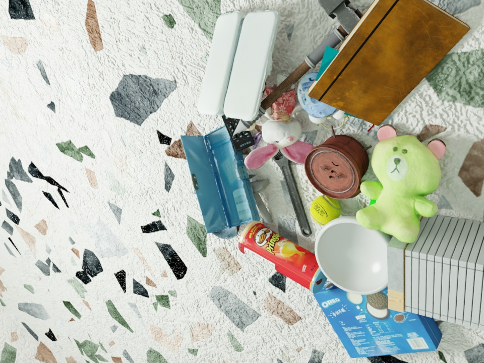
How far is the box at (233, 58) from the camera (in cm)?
88.6
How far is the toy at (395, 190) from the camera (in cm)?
84.5
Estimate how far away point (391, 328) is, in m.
1.036
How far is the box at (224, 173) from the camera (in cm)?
103.4
